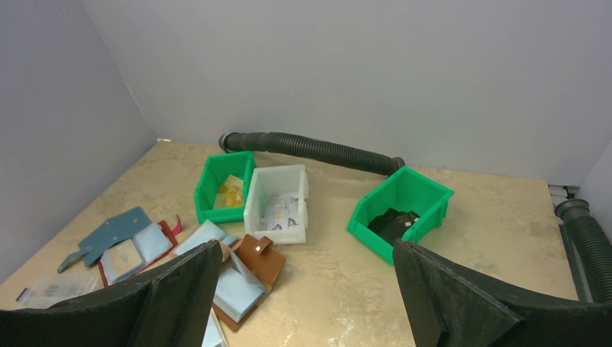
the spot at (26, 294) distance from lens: 61 centimetres
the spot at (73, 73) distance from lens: 80 centimetres
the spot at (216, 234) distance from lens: 68 centimetres
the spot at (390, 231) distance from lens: 63 centimetres
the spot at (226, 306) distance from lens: 55 centimetres
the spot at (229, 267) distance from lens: 61 centimetres
